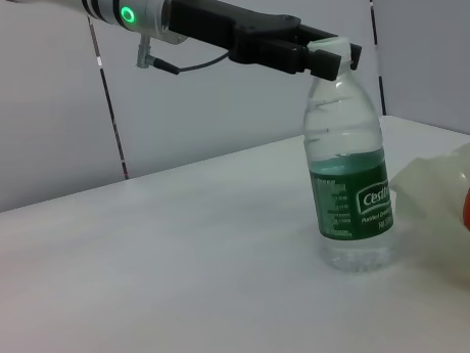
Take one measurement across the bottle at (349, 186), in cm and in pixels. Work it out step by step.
True size ≈ 17.8 cm
Edge pixels: (328, 39), (362, 271)
Apparent size = √((362 − 328)² + (271 − 39)²) = 234 px
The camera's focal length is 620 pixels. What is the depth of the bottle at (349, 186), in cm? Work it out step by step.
Depth = focal length × true size ÷ apparent size = 620 × 17.8 ÷ 234 = 47.2 cm
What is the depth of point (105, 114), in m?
0.85
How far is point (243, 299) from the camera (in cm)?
47.1
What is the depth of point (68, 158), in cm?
84.5
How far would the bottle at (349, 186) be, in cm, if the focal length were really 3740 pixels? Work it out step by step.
Depth = focal length × true size ÷ apparent size = 3740 × 17.8 ÷ 234 = 284.5 cm
